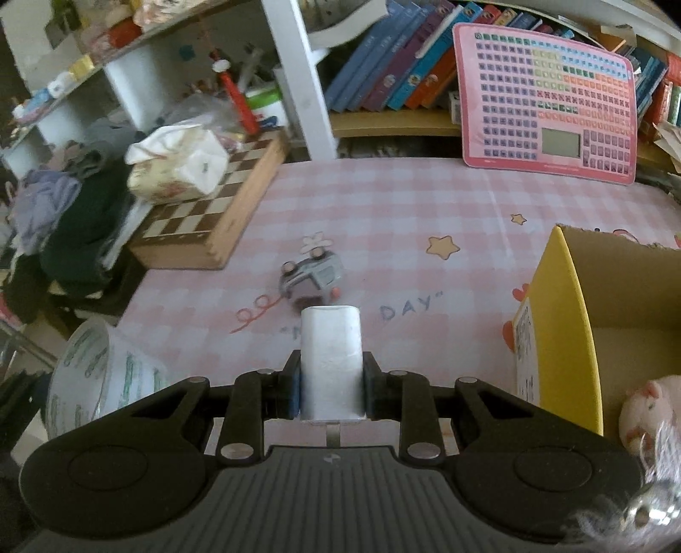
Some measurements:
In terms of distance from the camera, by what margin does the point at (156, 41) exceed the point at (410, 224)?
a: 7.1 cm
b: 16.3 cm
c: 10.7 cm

b: 16.3 cm

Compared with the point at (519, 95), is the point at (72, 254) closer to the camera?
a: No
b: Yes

a: No

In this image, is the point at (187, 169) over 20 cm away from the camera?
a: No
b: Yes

b: Yes

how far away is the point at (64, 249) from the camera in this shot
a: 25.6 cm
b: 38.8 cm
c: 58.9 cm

b: 38.8 cm

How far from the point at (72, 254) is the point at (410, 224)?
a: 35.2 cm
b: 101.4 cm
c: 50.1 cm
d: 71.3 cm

c: 50.1 cm

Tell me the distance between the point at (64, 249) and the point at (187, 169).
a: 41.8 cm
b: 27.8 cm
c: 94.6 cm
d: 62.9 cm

b: 27.8 cm

